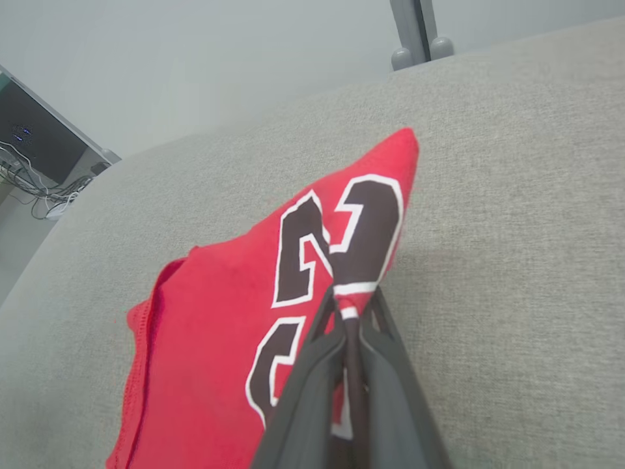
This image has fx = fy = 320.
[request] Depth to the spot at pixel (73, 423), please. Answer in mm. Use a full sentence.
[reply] The estimated depth of the spot at pixel (73, 423) from the camera is 254mm.
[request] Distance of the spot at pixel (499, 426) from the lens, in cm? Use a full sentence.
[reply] The camera is separated from the spot at pixel (499, 426) by 12.2cm.
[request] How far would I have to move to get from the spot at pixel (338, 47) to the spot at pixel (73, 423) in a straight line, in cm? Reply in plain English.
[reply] Straight-line distance, the spot at pixel (338, 47) to the spot at pixel (73, 423): 68.2cm.
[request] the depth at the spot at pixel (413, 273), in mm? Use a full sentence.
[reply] The spot at pixel (413, 273) appears at a camera distance of 179mm.
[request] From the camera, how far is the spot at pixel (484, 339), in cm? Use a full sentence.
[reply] The spot at pixel (484, 339) has a depth from the camera of 14.2cm.
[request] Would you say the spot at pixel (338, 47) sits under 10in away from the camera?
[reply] no
